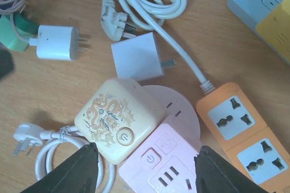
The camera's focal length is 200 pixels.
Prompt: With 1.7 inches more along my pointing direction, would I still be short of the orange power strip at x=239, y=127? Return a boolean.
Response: true

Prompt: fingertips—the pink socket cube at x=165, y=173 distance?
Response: about 2.7 inches

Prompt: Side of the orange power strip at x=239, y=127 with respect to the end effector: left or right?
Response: right

